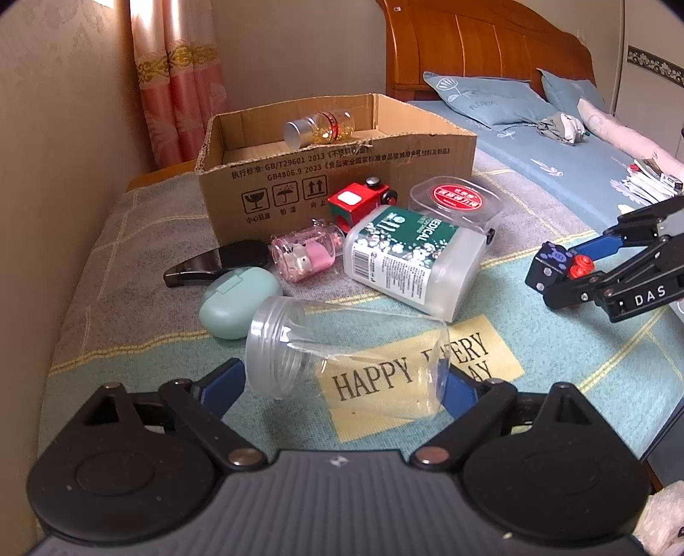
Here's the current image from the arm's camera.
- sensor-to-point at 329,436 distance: 150 mm
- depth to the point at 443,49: 1059 mm
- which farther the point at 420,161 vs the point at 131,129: the point at 131,129
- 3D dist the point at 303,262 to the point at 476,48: 1569 mm
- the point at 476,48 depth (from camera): 1089 mm
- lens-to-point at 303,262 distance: 220 mm
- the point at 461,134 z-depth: 252 mm
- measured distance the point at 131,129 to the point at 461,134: 608 mm
